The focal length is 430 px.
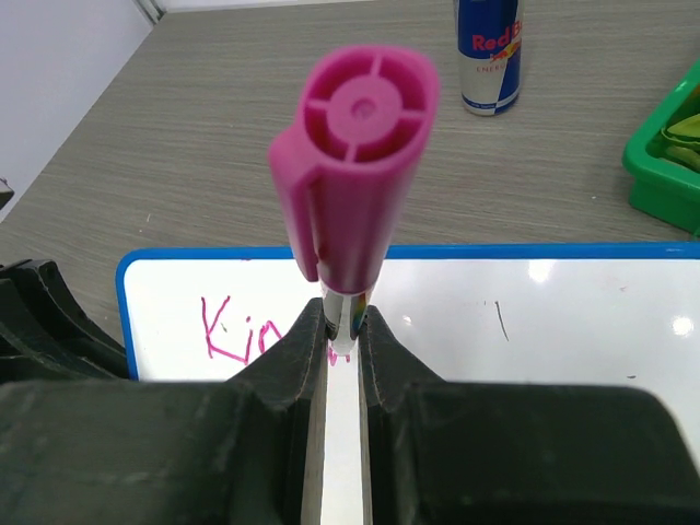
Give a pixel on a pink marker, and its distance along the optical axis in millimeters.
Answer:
(352, 186), 48 millimeters

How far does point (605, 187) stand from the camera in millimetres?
337

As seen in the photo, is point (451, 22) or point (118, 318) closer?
point (118, 318)

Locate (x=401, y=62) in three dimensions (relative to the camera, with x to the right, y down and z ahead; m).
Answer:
(0.005, -0.021, 0.045)

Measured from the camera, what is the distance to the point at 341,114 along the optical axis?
4.6cm

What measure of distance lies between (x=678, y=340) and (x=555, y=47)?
358 millimetres

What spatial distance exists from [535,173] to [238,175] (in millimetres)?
297

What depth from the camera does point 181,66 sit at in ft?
1.99

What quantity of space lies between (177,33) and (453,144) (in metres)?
0.51

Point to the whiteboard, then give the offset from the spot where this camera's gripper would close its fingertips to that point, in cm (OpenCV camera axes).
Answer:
(548,328), offset (8.7, 1.1, 3.4)

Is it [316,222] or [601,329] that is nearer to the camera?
[316,222]

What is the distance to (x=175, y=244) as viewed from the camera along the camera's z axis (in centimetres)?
44.4

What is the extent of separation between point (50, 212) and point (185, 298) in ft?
1.38

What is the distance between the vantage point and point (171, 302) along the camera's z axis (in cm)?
24.1

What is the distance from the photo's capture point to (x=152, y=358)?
25.1 centimetres

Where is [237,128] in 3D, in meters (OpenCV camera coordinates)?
(-0.134, -0.157, 0.502)

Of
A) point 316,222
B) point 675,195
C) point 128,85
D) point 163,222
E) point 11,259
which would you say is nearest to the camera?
point 316,222

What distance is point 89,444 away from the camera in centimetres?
3.2

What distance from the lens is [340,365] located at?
0.22m
